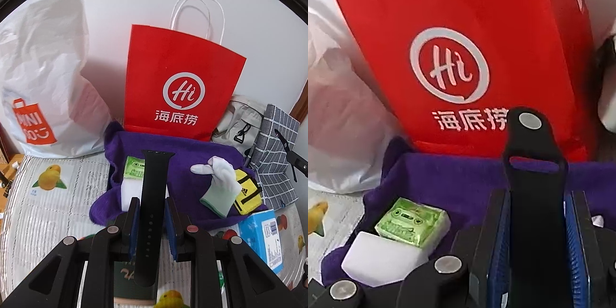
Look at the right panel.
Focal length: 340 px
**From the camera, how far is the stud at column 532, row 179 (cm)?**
12.5 centimetres

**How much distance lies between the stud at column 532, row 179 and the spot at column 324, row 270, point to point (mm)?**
324 millimetres

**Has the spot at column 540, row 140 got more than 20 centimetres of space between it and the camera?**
no

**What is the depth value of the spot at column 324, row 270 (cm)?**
35.7 centimetres

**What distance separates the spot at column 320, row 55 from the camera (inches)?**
16.3 inches

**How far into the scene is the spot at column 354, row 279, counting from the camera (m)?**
0.329 metres

